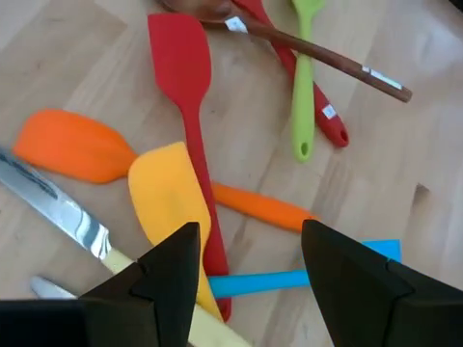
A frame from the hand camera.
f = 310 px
Which of the yellow spatula at (166, 208) or the wooden-handled spoon at (323, 58) could the wrist camera touch with a shorter straight move?
The yellow spatula.
Which side of the red spatula at (186, 101) is the green spoon at (303, 71) not on, left or right?
Left.
Were the knife at (35, 188) and the yellow spatula at (166, 208) swapped, would the camera then see the yellow spatula at (166, 208) to the right or left of the knife at (35, 188)?
Left.
From the viewpoint of someone looking back toward the camera, is the orange spatula at (82, 153) on their right or left?
Right.
From the camera's view, a person staring at the red spatula at (186, 101) hears 'look at the blue spatula at (295, 275)'. Which way do they turn, left or right?
Right.
Subtracting the camera distance of the wooden-handled spoon at (323, 58) from that of the yellow spatula at (166, 208), is the result negative or positive?
Negative.
